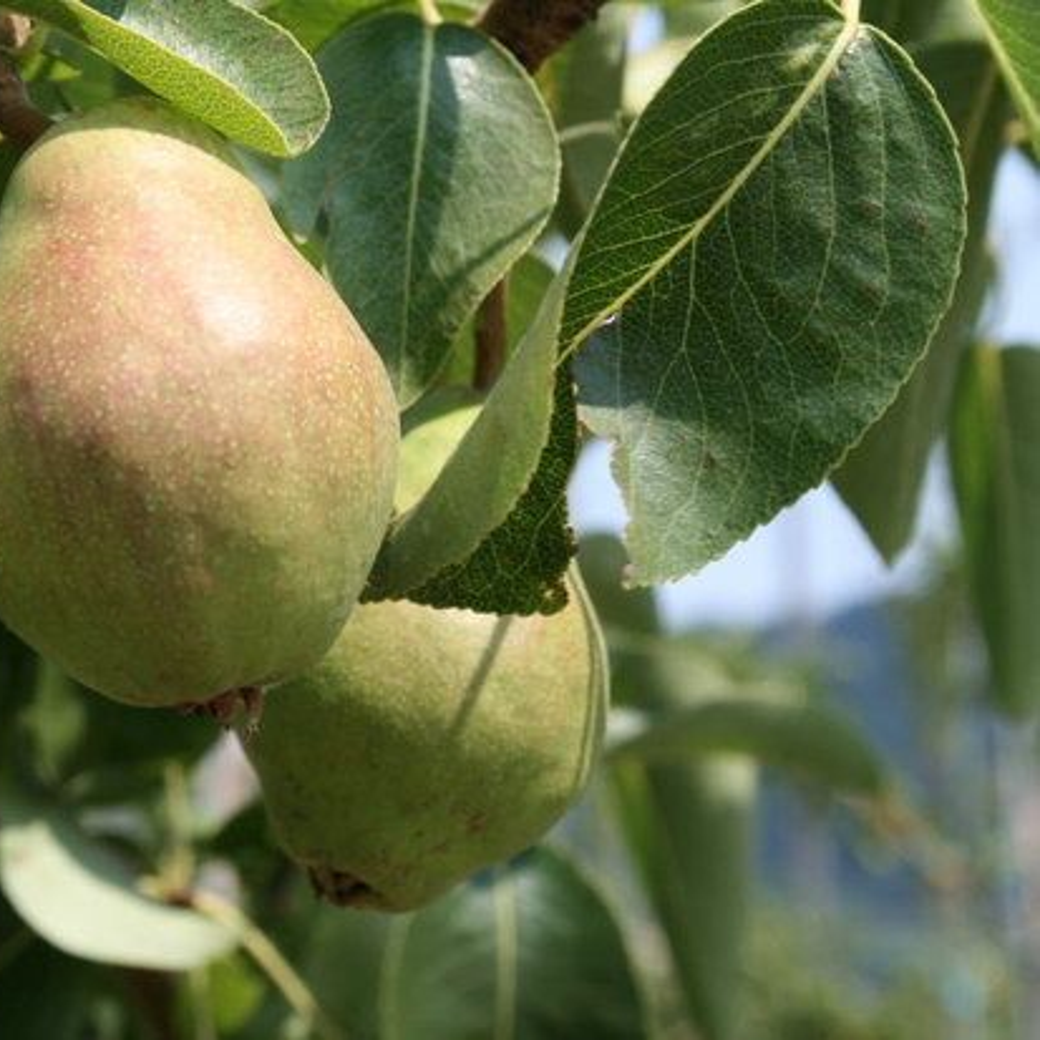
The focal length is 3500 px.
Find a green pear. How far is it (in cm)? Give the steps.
Location: (157, 421)
Edges: (101, 109), (212, 698)
Apparent span = √((212 − 101)² + (698 − 109)²) = 599 px
True span ≈ 8.3 cm
Depth = focal length × true span / apparent span = 3500 × 8.3 / 599 = 48.5 cm
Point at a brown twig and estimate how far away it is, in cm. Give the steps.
Location: (492, 336)
Edges: (484, 391), (504, 275)
Apparent span = √((504 − 484)² + (391 − 275)²) = 118 px
True span ≈ 2.0 cm
Depth = focal length × true span / apparent span = 3500 × 2.0 / 118 = 59.3 cm
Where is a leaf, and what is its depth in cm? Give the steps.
Location: (935, 378)
Edges: (885, 560), (985, 51)
Apparent span = √((985 − 885)² + (560 − 51)²) = 519 px
True span ≈ 9.8 cm
Depth = focal length × true span / apparent span = 3500 × 9.8 / 519 = 66.1 cm
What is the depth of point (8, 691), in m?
0.761
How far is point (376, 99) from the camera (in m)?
0.576
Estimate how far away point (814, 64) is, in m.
0.540
